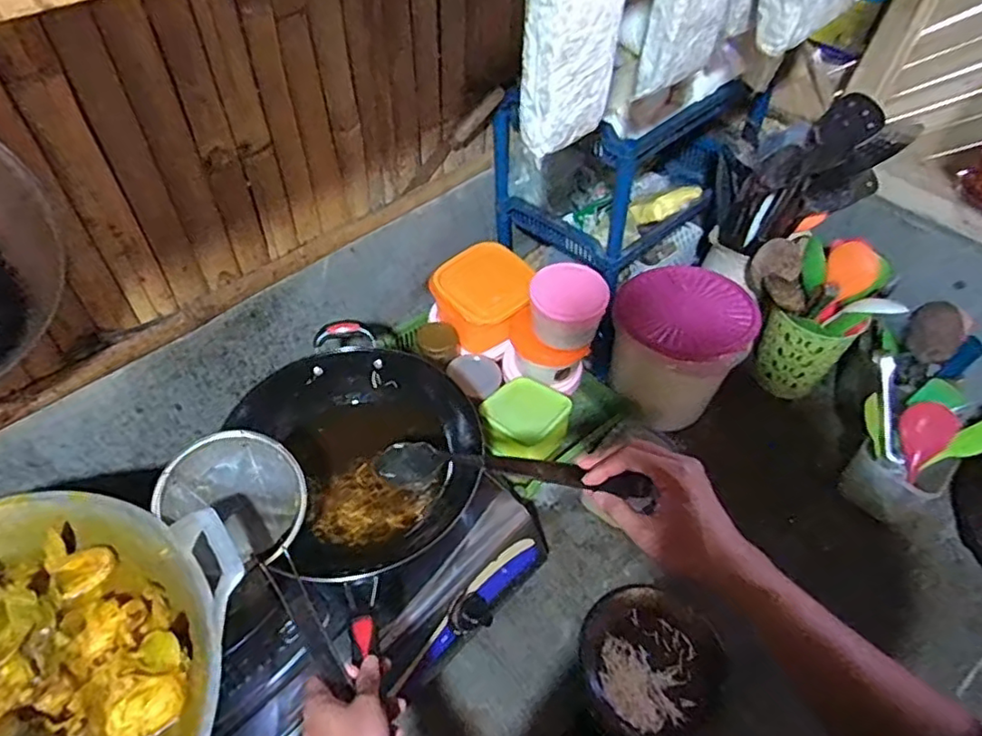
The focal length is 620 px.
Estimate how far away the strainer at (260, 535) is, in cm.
63.5
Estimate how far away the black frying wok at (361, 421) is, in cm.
78.7
